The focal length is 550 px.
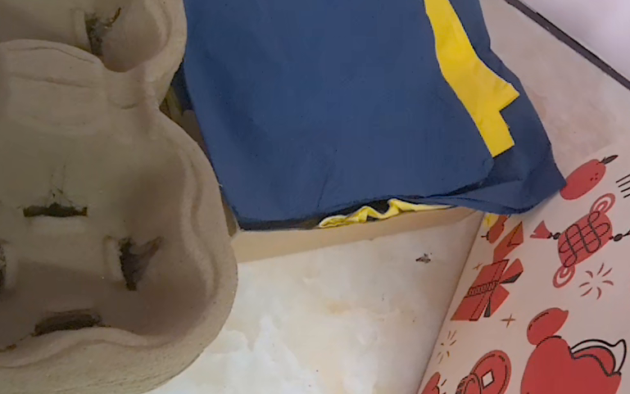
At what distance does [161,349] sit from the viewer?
0.694 feet

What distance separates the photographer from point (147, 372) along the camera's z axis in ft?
0.681

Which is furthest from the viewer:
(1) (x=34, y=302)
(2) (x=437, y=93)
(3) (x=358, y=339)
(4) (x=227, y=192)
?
(2) (x=437, y=93)

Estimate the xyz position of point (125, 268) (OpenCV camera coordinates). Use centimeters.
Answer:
(-7.9, 3.1, 26.5)

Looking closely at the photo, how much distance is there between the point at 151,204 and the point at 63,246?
0.122ft

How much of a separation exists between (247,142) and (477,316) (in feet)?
0.562

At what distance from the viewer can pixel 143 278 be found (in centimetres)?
25.5

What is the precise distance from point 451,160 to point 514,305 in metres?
0.100

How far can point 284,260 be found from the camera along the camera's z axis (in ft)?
1.128

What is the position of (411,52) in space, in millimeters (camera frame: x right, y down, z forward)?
(71, -92, 391)

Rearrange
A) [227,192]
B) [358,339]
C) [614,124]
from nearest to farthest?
1. [227,192]
2. [358,339]
3. [614,124]

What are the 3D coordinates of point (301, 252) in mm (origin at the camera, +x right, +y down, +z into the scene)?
(-5, 33, 351)

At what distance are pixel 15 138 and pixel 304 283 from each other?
164mm

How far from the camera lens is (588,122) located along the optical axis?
0.571 meters

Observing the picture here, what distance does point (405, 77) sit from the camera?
15.01 inches

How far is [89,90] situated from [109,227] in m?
0.054

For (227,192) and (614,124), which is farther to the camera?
(614,124)

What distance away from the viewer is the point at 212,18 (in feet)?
1.073

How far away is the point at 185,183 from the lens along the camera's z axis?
9.72 inches

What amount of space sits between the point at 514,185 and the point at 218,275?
0.214 m

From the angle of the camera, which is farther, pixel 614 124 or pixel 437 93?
pixel 614 124

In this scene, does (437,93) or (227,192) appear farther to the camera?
(437,93)

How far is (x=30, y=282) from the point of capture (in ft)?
0.801
